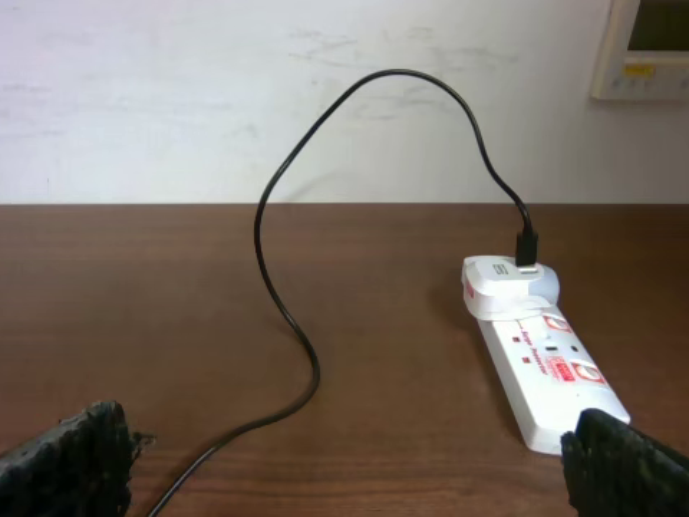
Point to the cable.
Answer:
(274,290)

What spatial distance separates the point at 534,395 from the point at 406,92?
0.385m

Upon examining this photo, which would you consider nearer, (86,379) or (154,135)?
(86,379)

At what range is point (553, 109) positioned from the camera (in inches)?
22.10

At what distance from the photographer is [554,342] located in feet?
1.090

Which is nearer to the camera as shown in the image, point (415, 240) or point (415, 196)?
point (415, 240)

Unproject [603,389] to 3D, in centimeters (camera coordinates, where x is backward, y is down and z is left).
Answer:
(-29.3, 8.4, -16.6)

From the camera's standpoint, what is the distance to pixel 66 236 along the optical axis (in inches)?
21.09

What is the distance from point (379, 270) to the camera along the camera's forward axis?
471 millimetres

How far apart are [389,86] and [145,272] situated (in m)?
0.339

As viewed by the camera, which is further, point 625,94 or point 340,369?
point 625,94

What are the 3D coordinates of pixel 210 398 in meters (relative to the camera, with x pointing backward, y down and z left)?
(-0.323, 0.097, 0.092)

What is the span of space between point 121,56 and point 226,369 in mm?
392

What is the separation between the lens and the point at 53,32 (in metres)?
0.511

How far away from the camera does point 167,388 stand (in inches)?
13.04

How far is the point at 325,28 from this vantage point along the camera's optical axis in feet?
1.683

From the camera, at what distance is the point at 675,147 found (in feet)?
1.926

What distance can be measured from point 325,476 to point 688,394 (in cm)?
26.5

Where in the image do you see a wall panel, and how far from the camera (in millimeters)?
(681, 42), 524 millimeters
